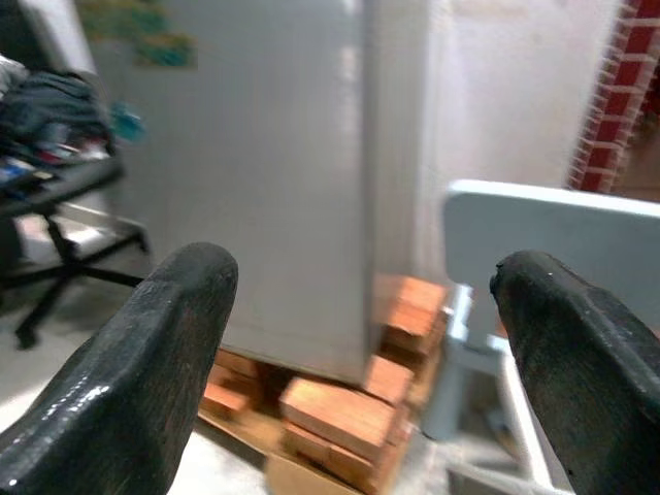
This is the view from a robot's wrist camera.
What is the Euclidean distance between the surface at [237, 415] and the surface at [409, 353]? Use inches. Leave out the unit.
15.6
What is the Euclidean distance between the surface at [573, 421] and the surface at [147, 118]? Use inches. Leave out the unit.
27.0
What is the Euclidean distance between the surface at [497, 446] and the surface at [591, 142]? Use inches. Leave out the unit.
24.8
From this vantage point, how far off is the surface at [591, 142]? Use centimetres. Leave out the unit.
77.8
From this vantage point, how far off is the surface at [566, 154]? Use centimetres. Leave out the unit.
80.8
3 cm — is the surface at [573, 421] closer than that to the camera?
no
